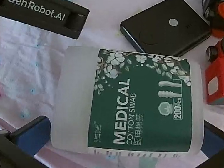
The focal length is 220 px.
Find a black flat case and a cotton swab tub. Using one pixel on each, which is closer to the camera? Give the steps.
Black flat case: pixel (165, 26), depth ≈ 17.7 cm
Cotton swab tub: pixel (129, 102), depth ≈ 11.4 cm
Compare the depths: 11.4 < 17.7
Closer to the camera: cotton swab tub
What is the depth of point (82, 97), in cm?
10.9
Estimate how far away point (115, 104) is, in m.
0.114
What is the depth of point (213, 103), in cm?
15.3
